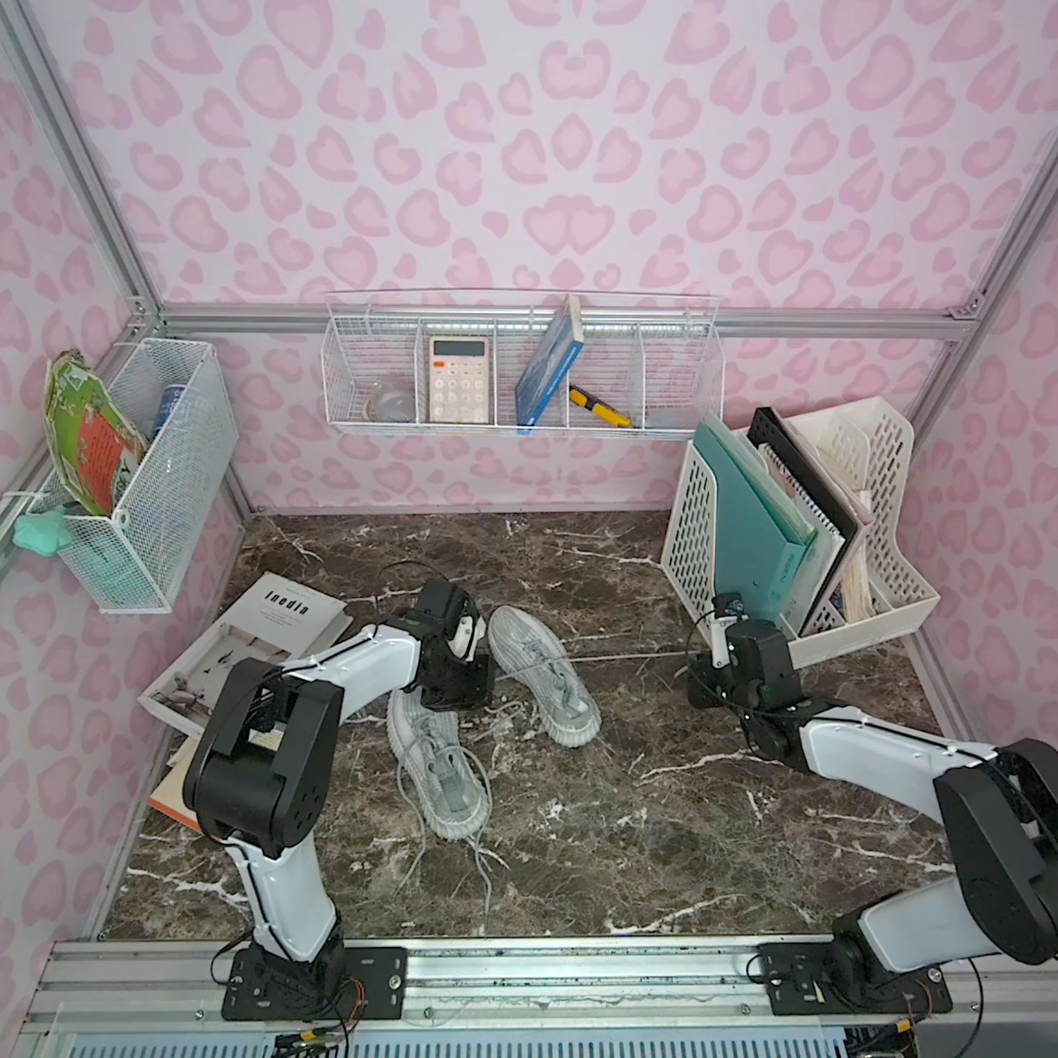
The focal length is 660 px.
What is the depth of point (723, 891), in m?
0.81
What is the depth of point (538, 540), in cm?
119.1
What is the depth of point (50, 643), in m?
0.79
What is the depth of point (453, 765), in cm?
84.9
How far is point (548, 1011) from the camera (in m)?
0.74
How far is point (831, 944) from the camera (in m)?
0.68
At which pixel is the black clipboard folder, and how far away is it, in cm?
(768, 428), 91.0 cm
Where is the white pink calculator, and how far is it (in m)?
(458, 368), 0.964 m
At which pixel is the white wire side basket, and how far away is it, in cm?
(138, 559), 74.5 cm
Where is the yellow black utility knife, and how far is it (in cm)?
(607, 411), 99.1 cm
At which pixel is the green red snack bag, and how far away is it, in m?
(93, 443), 0.766 m
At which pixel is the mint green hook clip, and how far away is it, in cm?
(44, 533), 63.9 cm
